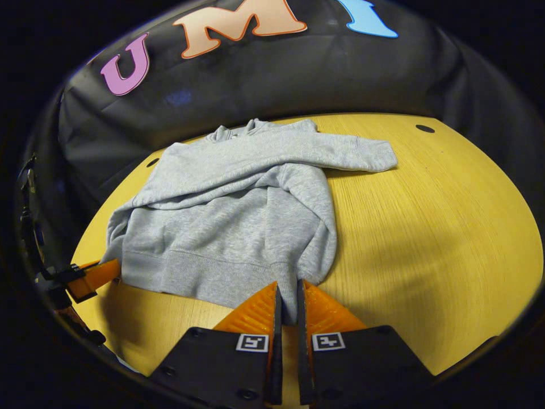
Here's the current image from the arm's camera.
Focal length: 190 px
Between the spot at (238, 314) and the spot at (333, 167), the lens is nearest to the spot at (238, 314).
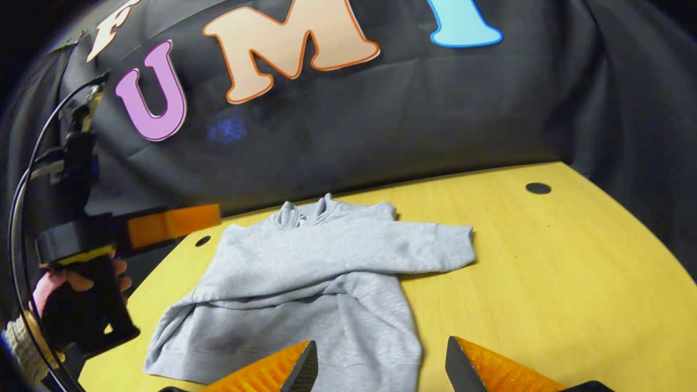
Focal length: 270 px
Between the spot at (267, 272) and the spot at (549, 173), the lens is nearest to the spot at (267, 272).
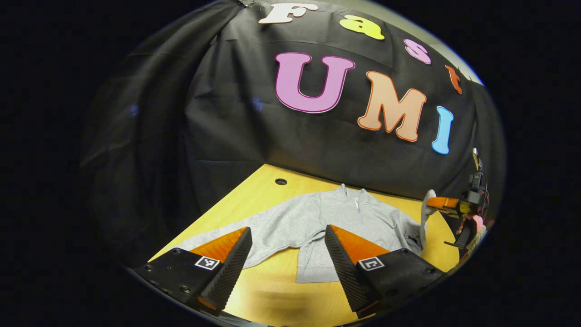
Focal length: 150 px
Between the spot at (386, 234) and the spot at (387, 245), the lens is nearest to the spot at (387, 245).
